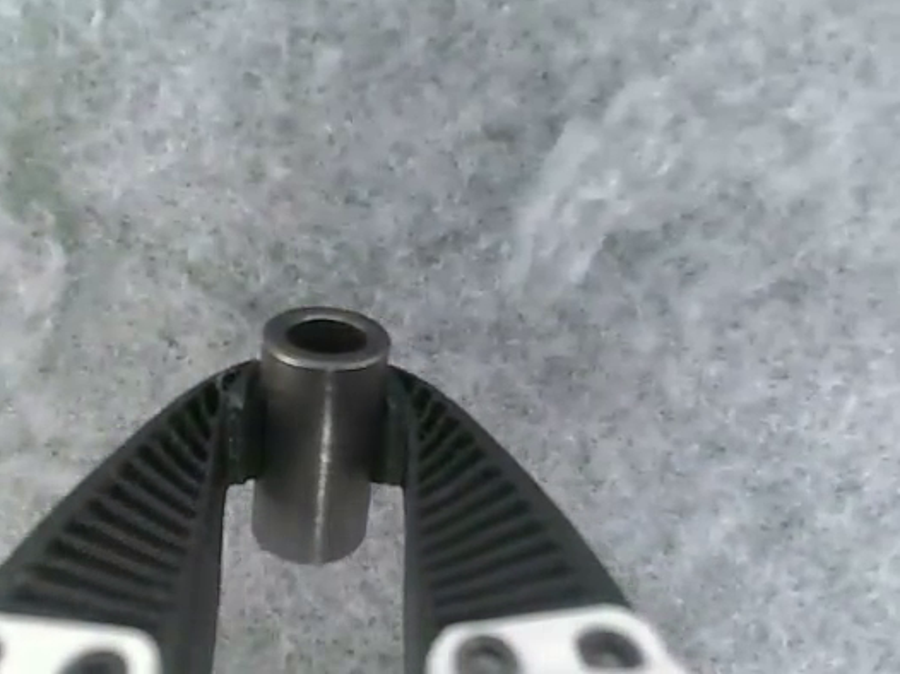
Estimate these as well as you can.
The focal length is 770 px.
Hey, how wide's the short dark grey metal sleeve? [cm] Round it.
2
What's the physical length of the short dark grey metal sleeve? [cm] Round it.
4
Depth reading at the short dark grey metal sleeve? [cm] Round it.
11
